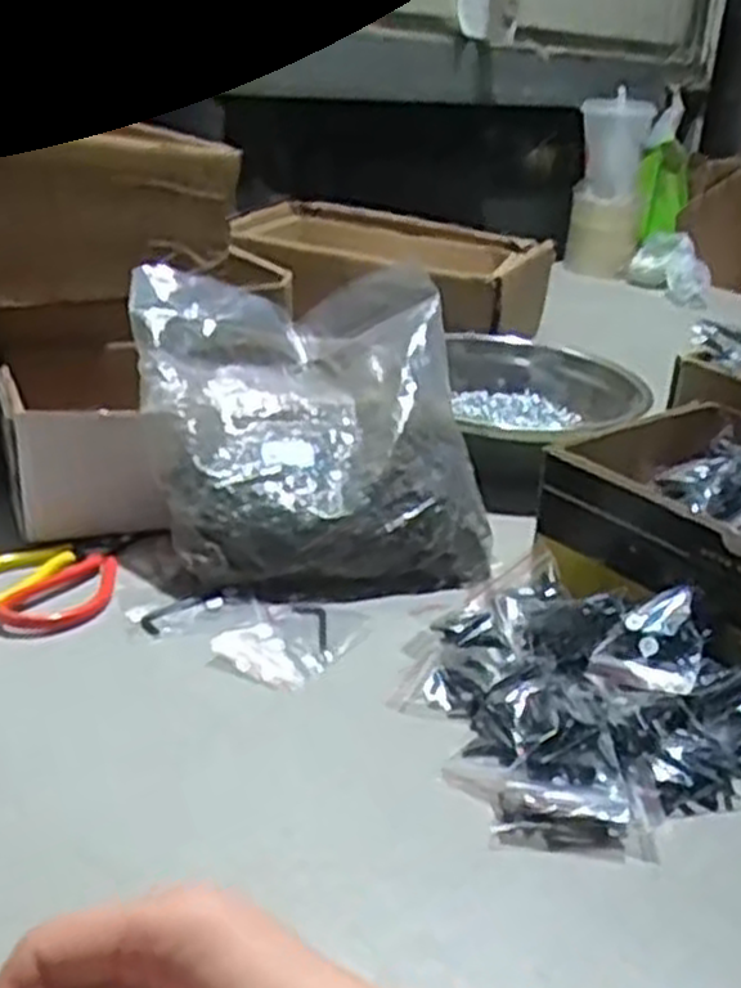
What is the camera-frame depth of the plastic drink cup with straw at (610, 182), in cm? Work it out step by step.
Opposite edges: (622, 85), (593, 276)
Physical size across the view ≈ 30.9 cm
Size in pixels = √((622 − 593)² + (276 − 85)²) = 193 px
Focal length ≈ 1010 px
Distance = focal length × physical size ÷ size in pixels = 1010 × 30.9 ÷ 193 = 161.7 cm
